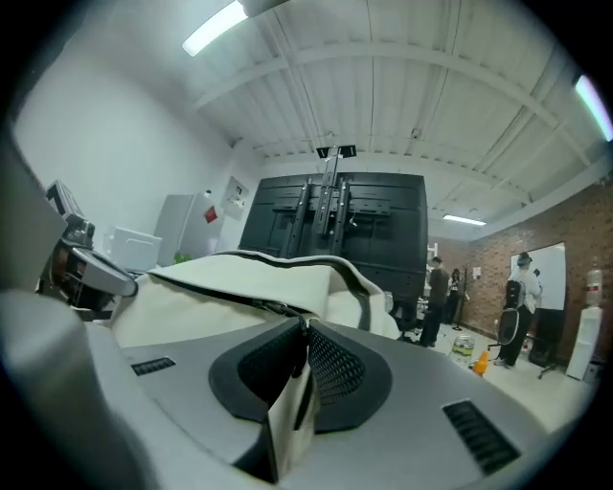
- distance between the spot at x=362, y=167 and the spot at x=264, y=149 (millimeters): 1791
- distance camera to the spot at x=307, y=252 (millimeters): 783
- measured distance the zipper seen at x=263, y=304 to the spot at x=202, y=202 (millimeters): 1584
